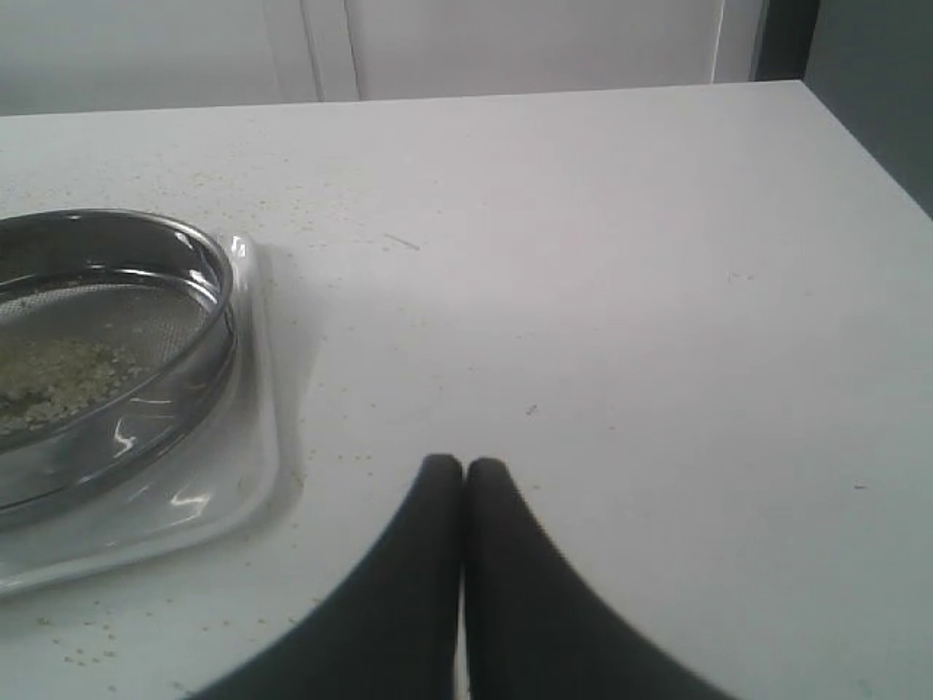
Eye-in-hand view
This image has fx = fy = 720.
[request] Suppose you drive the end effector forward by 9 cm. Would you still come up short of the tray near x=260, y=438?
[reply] Yep.
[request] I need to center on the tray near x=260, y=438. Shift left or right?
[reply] Going by the photo, left.
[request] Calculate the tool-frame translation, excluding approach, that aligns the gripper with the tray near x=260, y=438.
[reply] It's 9.6 cm left and 10.2 cm down.
